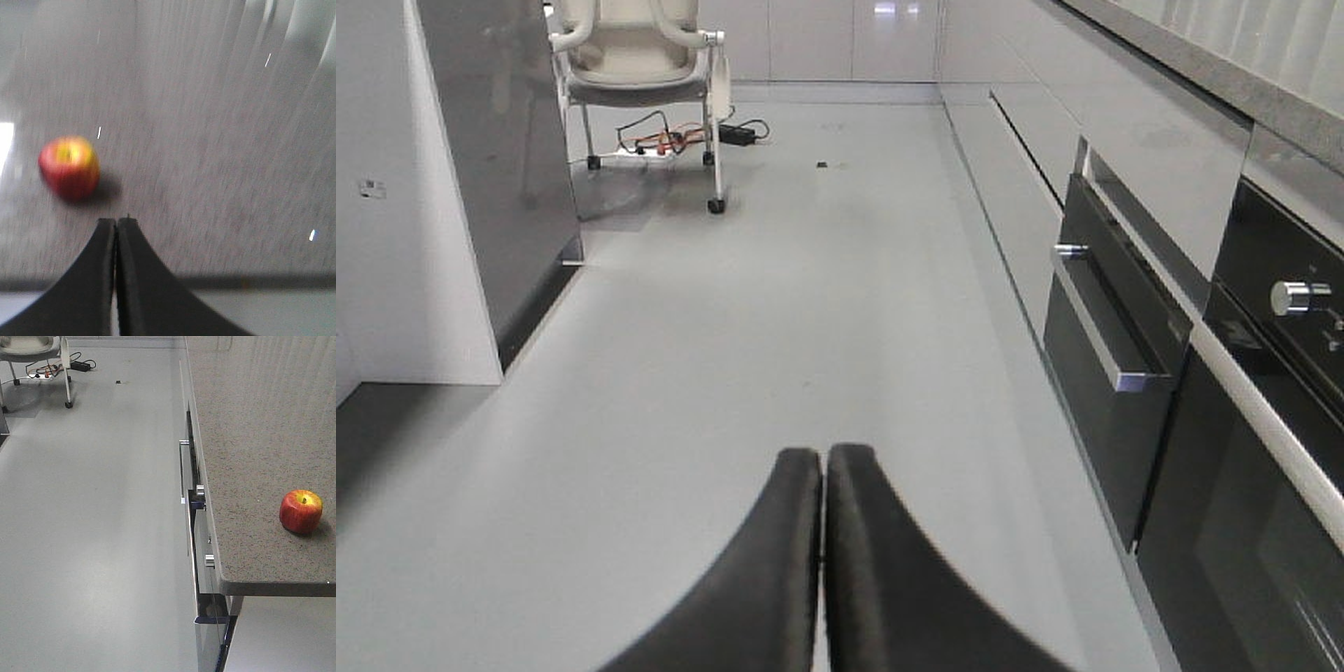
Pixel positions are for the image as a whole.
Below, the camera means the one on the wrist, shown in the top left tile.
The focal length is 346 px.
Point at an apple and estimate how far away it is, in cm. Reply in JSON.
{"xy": [69, 167], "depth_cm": 39.6}
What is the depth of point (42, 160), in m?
0.403
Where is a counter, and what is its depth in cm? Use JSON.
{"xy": [194, 105], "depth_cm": 59.9}
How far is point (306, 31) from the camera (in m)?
0.835
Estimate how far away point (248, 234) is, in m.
0.388
